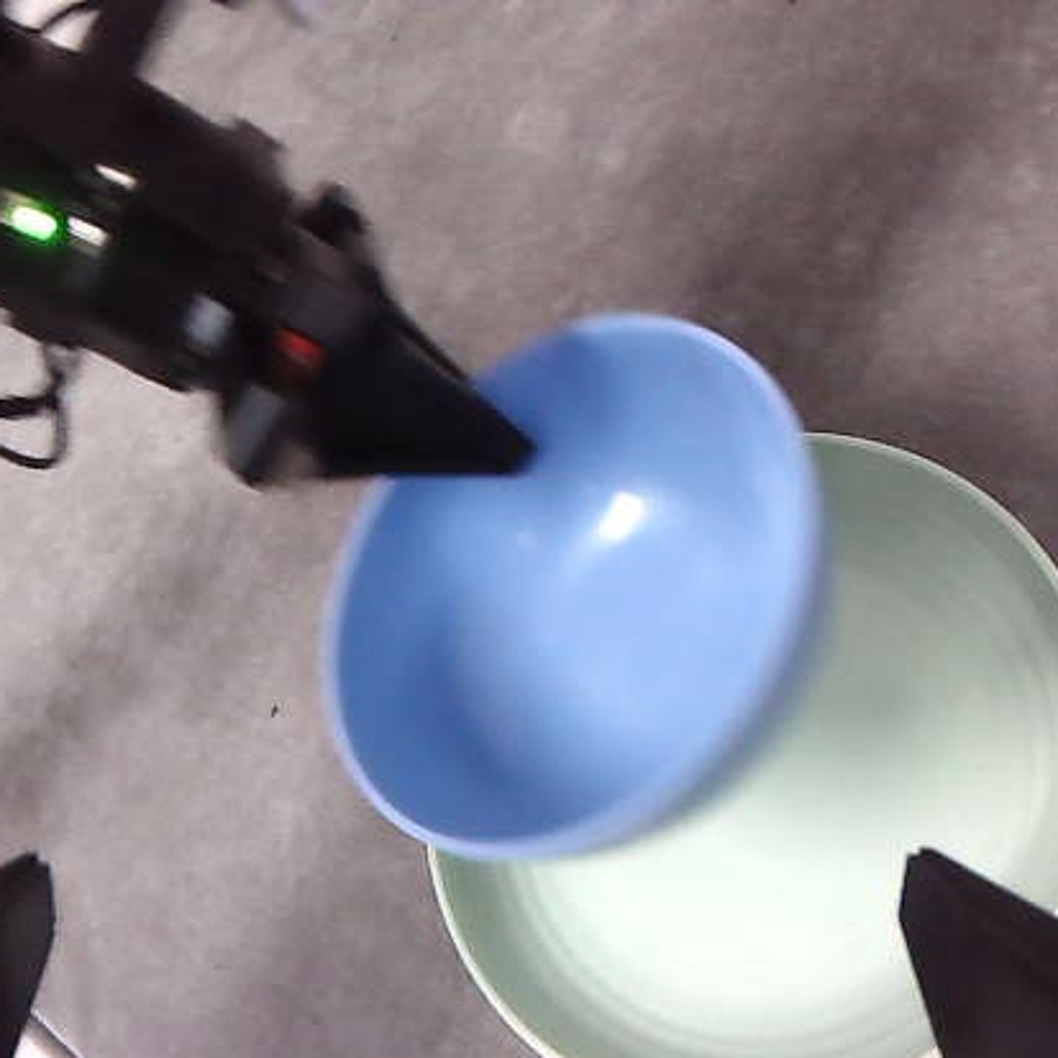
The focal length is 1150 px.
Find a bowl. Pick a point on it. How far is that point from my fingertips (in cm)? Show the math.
Where the fingertips would meet: pixel (485, 888), depth ≈ 12.3 cm
Bowl: pixel (572, 639), depth ≈ 33.0 cm
Ahead = object depth - fingertip depth = 33.0 - 12.3 = 20.7 cm
Right of the fingertips ≈ 2.6 cm
Down from the fingertips ≈ -2.2 cm
Distance = √(ahead² + right² + down²) = √(20.7² + 2.6² + (-2.2)²) = 21.0 cm
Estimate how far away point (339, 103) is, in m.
0.608
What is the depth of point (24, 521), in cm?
62.0
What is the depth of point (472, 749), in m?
0.324
